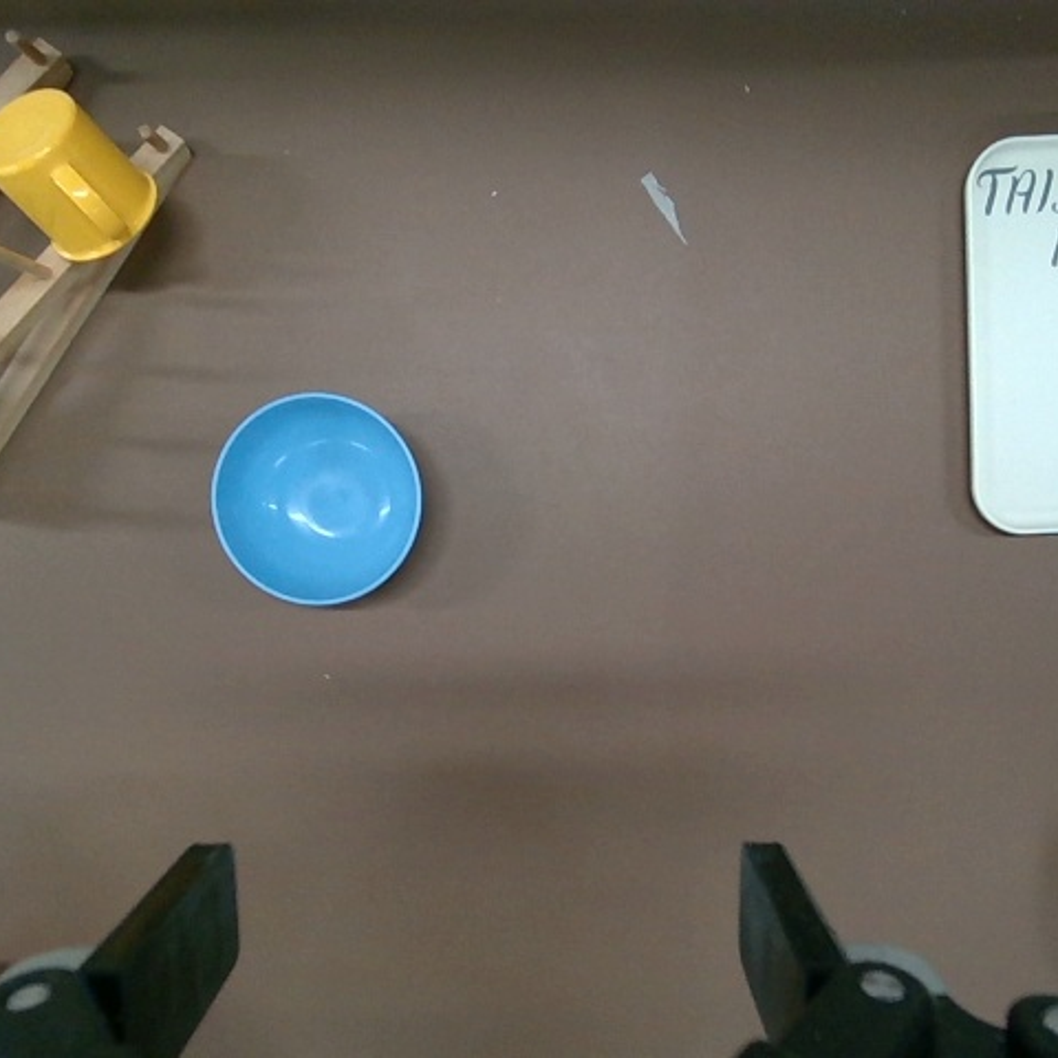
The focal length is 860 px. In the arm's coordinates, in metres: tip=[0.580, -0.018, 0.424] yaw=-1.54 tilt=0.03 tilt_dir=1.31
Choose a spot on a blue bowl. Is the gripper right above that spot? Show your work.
Blue bowl: pixel (314, 497)
Spot straight below the gripper: (551, 581)
Offset right in the image ≈ -0.158 m
Offset up in the image ≈ 0.061 m
Image right, in the arm's axes = (cos(yaw), sin(yaw)) = (cos(-1.54), sin(-1.54)) = (0.031, -1.000)
Image up, in the arm's axes = (-sin(yaw), cos(yaw)) = (1.000, 0.031)
Move = offset right × image right + offset up × image up = -0.158 × (0.031, -1.000) + 0.061 × (1.000, 0.031) = (0.056, 0.160) m
New position = tip + move = (0.580, -0.018) + (0.056, 0.160) = (0.636, 0.142) m
Distance to move = √(0.056² + 0.160²) = 0.170 m
Lined up (within 0.02 m)? 0.170 ≥ 0.02, so no
